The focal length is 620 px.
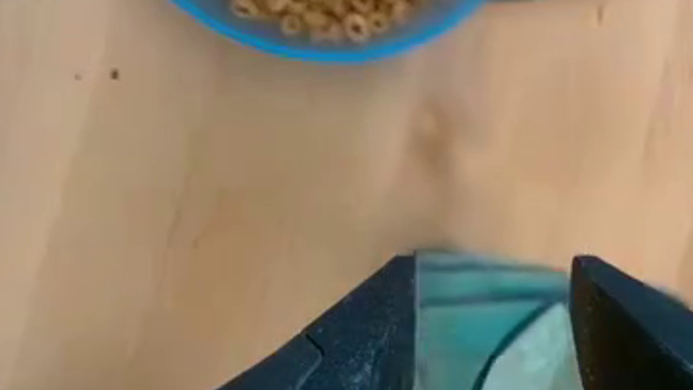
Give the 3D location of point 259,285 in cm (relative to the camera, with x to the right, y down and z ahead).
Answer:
(-4.1, 4.3, 30.9)

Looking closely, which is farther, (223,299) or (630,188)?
(630,188)

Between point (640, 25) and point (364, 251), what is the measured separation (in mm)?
208

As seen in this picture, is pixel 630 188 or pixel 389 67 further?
pixel 630 188

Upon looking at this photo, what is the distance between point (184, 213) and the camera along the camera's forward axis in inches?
11.78

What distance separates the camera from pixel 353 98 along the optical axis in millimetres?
311

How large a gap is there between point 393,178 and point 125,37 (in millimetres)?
140

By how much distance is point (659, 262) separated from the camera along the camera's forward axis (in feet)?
1.17

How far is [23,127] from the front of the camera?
284 millimetres

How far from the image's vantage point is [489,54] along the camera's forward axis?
32.3 centimetres

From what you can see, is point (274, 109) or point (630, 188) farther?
point (630, 188)

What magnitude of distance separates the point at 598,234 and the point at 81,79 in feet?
0.91

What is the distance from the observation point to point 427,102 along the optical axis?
1.046 feet

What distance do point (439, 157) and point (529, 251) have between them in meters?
0.07

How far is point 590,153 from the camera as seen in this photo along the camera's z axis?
1.117ft

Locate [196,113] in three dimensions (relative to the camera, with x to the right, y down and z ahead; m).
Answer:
(-0.068, -0.038, 0.297)

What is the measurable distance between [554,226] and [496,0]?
5.08 inches

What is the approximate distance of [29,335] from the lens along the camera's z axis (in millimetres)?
291

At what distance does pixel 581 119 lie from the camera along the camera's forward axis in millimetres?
337

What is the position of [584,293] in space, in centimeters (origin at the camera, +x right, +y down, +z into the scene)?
(3.7, 1.5, 9.3)

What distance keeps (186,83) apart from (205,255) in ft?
0.26
